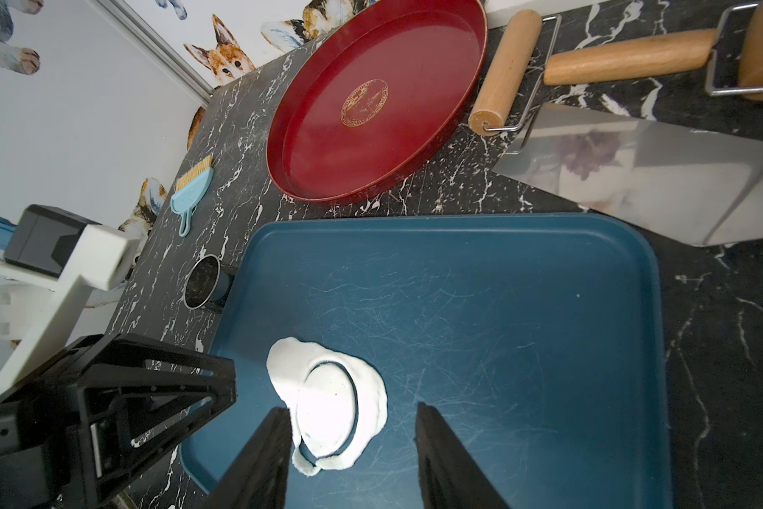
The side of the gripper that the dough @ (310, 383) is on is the left.
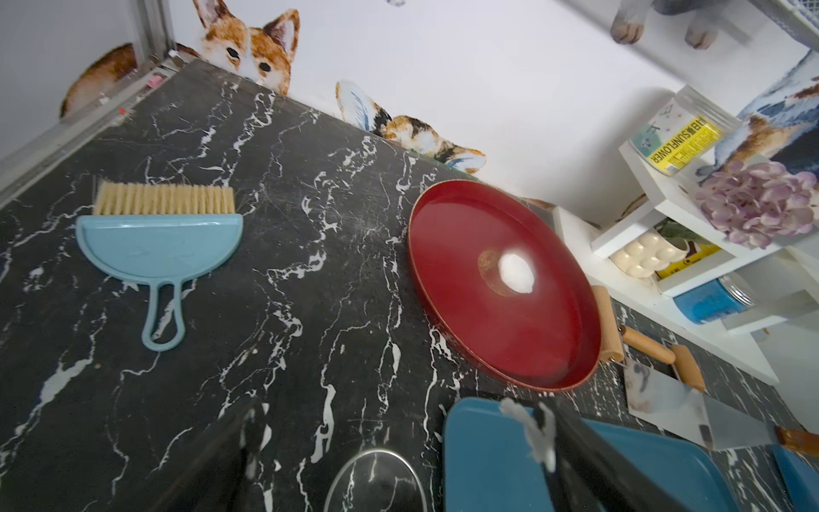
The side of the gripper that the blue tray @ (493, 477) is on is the right.
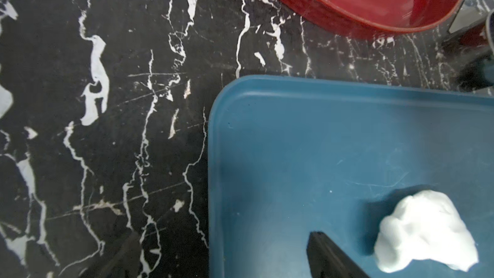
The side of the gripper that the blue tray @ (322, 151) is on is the right.
